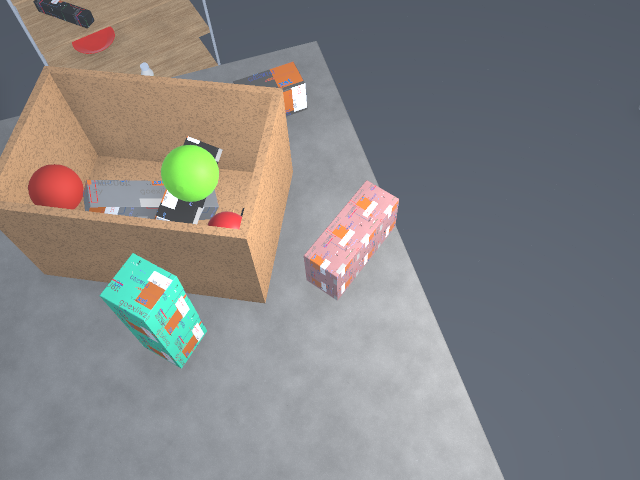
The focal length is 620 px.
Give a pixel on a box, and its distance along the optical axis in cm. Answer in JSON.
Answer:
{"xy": [155, 309], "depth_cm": 79.2}

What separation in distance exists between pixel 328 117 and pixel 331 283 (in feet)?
1.233

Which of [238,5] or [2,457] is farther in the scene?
[238,5]

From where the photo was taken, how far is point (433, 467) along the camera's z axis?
87.8 centimetres

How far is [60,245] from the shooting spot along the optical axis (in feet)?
3.036

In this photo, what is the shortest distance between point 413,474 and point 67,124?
0.779m

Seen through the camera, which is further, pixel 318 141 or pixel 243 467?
pixel 318 141

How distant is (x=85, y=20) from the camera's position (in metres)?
1.978

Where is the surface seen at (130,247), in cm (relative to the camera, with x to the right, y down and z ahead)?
(-27.3, 1.1, 89.3)

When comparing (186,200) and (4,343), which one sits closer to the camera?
(186,200)

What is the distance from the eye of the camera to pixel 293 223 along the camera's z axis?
1.075 metres

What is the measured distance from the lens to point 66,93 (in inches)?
39.54

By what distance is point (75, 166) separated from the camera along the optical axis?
1078 millimetres

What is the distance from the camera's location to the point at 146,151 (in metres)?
1.118

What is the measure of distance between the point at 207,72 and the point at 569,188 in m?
1.385

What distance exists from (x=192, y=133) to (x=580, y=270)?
141.1 centimetres

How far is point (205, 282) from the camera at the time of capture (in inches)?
38.03

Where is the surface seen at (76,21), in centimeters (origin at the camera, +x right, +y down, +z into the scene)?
(-78.3, -70.3, 199.4)
